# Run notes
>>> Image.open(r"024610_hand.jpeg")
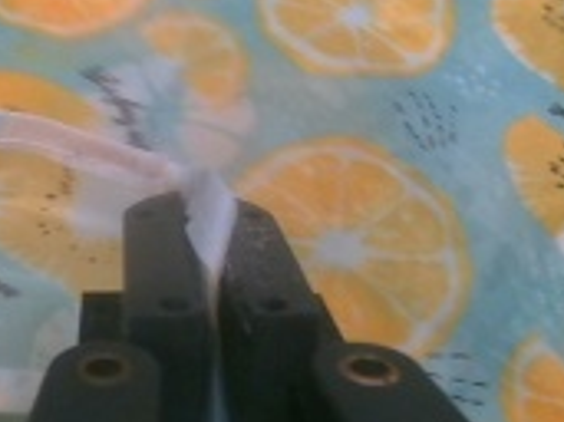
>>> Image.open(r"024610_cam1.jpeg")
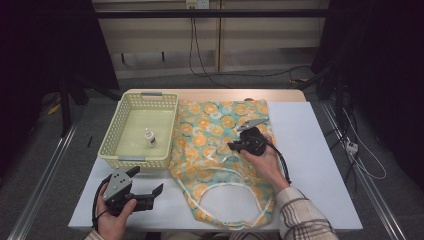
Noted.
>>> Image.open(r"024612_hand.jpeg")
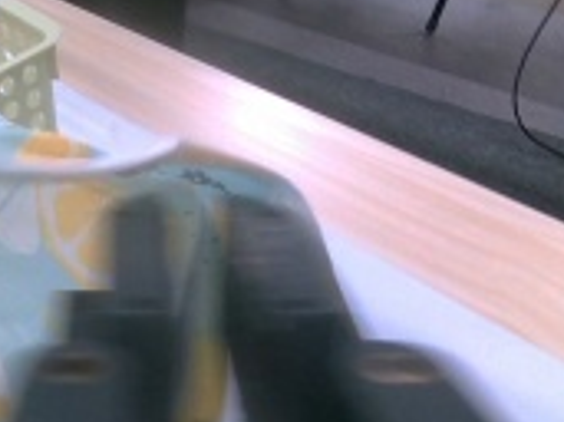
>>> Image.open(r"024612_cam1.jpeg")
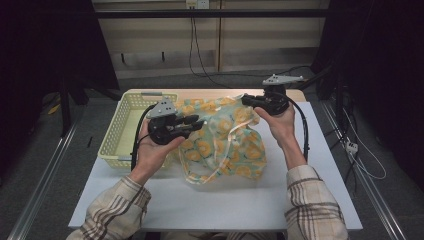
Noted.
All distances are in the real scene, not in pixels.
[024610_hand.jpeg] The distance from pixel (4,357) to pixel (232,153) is 0.07 meters.
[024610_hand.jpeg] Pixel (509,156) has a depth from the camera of 0.17 meters.
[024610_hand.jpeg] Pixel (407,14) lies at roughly 0.19 meters from the camera.
